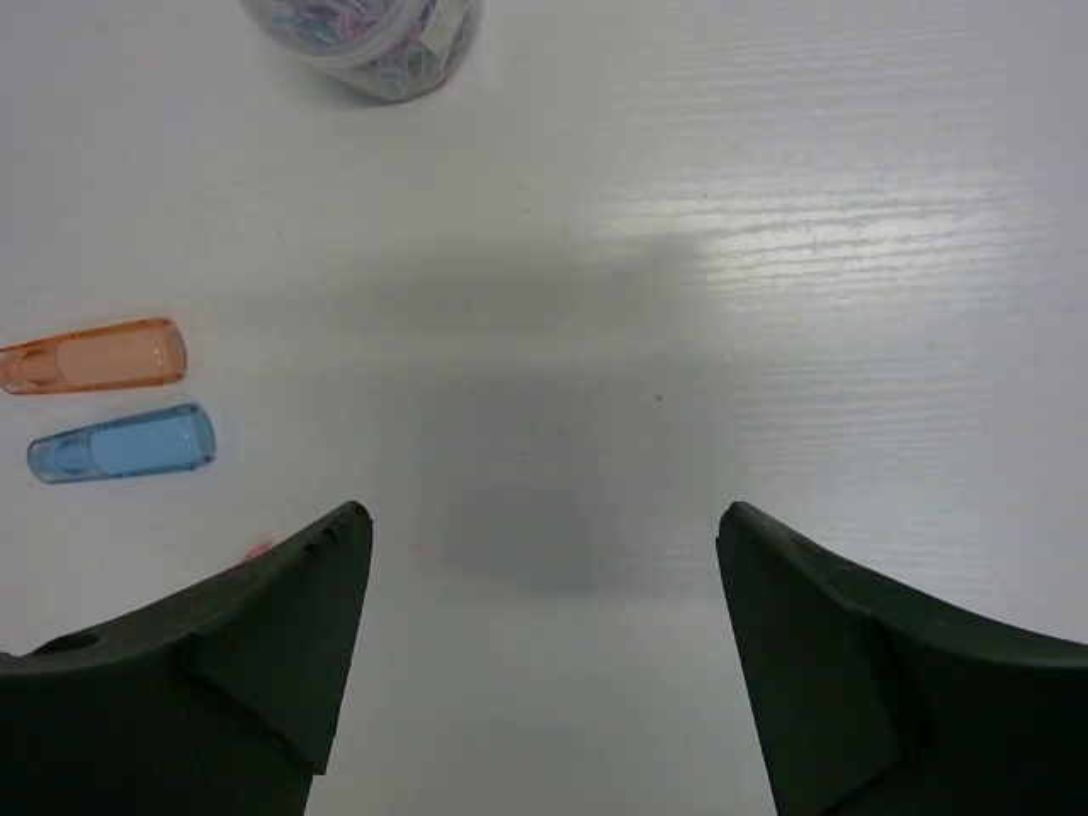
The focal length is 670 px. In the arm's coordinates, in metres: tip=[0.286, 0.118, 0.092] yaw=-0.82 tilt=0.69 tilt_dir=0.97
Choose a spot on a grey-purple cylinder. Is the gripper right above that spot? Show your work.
Grey-purple cylinder: at (366, 41)
Spot straight below the gripper: (593, 426)
Offset right in the picture: about -0.061 m
Offset up in the picture: about 0.121 m
Picture right, in the arm's axes = (cos(yaw), sin(yaw)) = (cos(-0.82), sin(-0.82)) = (0.682, -0.731)
Picture up, in the arm's axes = (-sin(yaw), cos(yaw)) = (0.731, 0.682)
Move = offset right * picture right + offset up * picture up = -0.061 * (0.682, -0.731) + 0.121 * (0.731, 0.682) = (0.047, 0.127) m
Target = tip + move = (0.286, 0.118) + (0.047, 0.127) = (0.333, 0.245) m
Distance to move = sqrt(0.047^2 + 0.127^2) = 0.135 m
Lined up (within 0.02 m)? 0.135 >= 0.02, so no
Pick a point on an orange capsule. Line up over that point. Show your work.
Orange capsule: at (94, 357)
Spot straight below the gripper: (593, 426)
Offset right in the picture: about -0.198 m
Offset up in the picture: about 0.025 m
Picture right, in the arm's axes = (cos(yaw), sin(yaw)) = (cos(-0.82), sin(-0.82)) = (0.682, -0.731)
Picture up, in the arm's axes = (-sin(yaw), cos(yaw)) = (0.731, 0.682)
Move = offset right * picture right + offset up * picture up = -0.198 * (0.682, -0.731) + 0.025 * (0.731, 0.682) = (-0.117, 0.162) m
Target = tip + move = (0.286, 0.118) + (-0.117, 0.162) = (0.169, 0.280) m
Distance to move = sqrt((-0.117)^2 + 0.162^2) = 0.200 m
Lined up before moving (within 0.02 m)? 0.200 >= 0.02, so no
